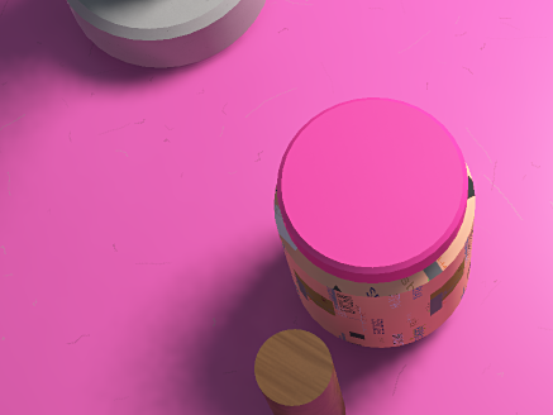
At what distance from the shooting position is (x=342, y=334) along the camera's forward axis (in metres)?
0.552

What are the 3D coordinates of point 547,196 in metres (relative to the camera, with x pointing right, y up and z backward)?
(0.122, 0.005, -0.579)

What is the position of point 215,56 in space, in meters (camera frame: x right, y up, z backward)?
(-0.030, 0.074, -0.625)

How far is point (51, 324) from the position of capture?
0.584 m

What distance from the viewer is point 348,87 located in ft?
2.004

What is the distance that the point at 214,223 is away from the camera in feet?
1.945

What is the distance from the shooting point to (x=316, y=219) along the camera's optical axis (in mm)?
482

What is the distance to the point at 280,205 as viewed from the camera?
0.487 meters

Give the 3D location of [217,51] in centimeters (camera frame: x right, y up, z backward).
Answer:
(-2.9, 7.5, -61.9)

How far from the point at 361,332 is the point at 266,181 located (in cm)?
9.7

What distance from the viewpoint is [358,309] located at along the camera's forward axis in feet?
1.661

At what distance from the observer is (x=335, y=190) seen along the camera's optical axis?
485 mm

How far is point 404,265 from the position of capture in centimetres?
47.3
